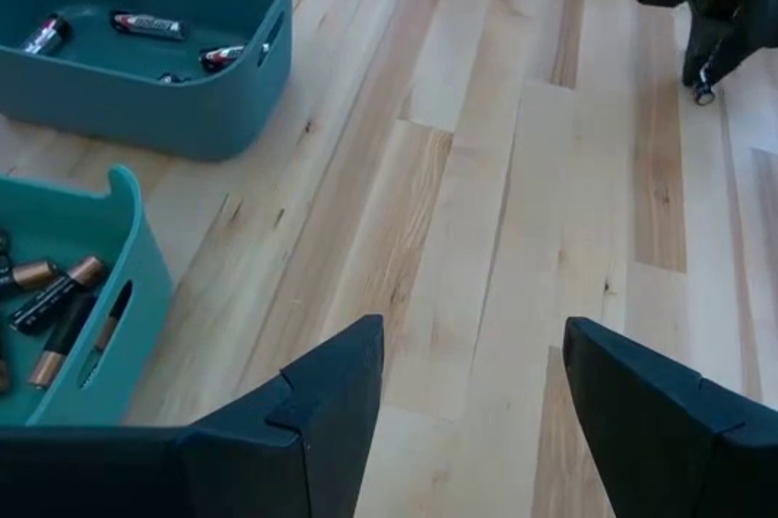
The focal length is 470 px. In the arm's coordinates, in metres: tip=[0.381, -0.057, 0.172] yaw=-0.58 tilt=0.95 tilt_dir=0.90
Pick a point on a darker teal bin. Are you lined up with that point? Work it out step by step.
Darker teal bin: at (88, 92)
Going straight down, the gripper lands at: (416, 474)
Gap right in the picture ≈ -0.192 m
Gap up in the picture ≈ 0.176 m
Picture right, in the arm's axes = (cos(yaw), sin(yaw)) = (cos(-0.58), sin(-0.58)) = (0.836, -0.548)
Picture up, in the arm's axes = (-sin(yaw), cos(yaw)) = (0.548, 0.836)
Move = gap right × picture right + gap up × picture up = -0.192 × (0.836, -0.548) + 0.176 × (0.548, 0.836) = (-0.064, 0.252) m
Target = tip + move = (0.381, -0.057) + (-0.064, 0.252) = (0.317, 0.195) m
Length of the move = √((-0.064)² + 0.252²) = 0.260 m
Lined up (within 0.02 m)? 0.260 ≥ 0.02, so no
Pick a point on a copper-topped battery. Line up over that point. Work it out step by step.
Copper-topped battery: at (37, 315)
Going straight down, the gripper lands at: (416, 474)
Gap right in the picture ≈ -0.199 m
Gap up in the picture ≈ 0.066 m
Picture right, in the arm's axes = (cos(yaw), sin(yaw)) = (cos(-0.58), sin(-0.58)) = (0.836, -0.548)
Picture up, in the arm's axes = (-sin(yaw), cos(yaw)) = (0.548, 0.836)
Move = gap right × picture right + gap up × picture up = -0.199 × (0.836, -0.548) + 0.066 × (0.548, 0.836) = (-0.130, 0.164) m
Target = tip + move = (0.381, -0.057) + (-0.130, 0.164) = (0.251, 0.107) m
Length of the move = √((-0.130)² + 0.164²) = 0.209 m
Lined up before moving (within 0.02 m)? 0.209 ≥ 0.02, so no
